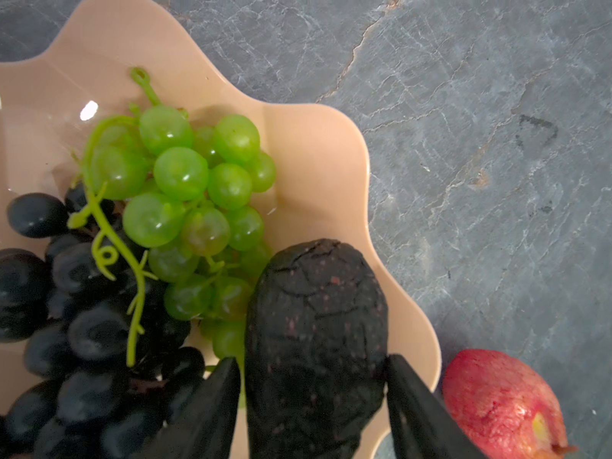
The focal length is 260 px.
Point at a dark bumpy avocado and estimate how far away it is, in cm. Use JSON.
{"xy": [316, 316], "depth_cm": 8.1}
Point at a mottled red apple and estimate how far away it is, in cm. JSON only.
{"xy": [503, 407], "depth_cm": 13.4}
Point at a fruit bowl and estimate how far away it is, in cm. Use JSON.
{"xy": [18, 113], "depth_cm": 10.8}
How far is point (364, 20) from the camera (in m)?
0.200
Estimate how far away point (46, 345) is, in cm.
8.5
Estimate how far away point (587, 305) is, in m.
0.212
